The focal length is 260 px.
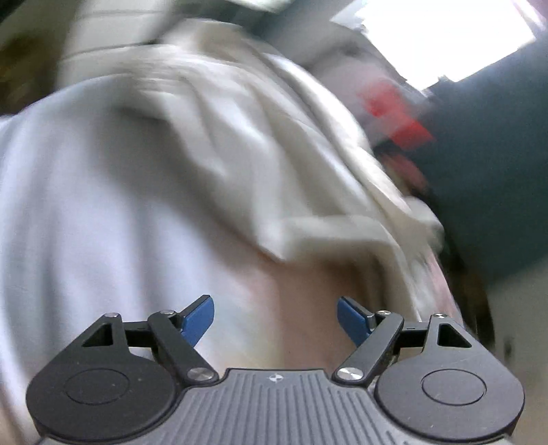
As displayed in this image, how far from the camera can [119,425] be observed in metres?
0.04

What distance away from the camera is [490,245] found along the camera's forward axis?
142.5 centimetres

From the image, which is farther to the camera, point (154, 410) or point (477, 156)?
point (477, 156)

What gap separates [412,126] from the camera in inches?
42.15

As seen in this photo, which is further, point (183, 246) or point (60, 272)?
point (183, 246)

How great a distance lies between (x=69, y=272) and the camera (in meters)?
0.10

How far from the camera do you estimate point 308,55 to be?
1.39 meters

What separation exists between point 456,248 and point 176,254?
2016 millimetres

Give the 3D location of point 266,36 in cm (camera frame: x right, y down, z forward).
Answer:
(-6.5, -137.6, 135.7)

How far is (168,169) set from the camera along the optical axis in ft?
0.58

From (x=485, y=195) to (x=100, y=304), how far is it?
6.451 feet

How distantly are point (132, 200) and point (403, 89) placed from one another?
126.8cm

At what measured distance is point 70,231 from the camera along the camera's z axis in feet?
0.36

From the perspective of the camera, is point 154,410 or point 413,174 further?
point 413,174

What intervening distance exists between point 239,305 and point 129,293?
0.251ft

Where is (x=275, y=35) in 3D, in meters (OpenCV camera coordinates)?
(-0.001, -1.392, 1.362)

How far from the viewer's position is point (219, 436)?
0.04 metres
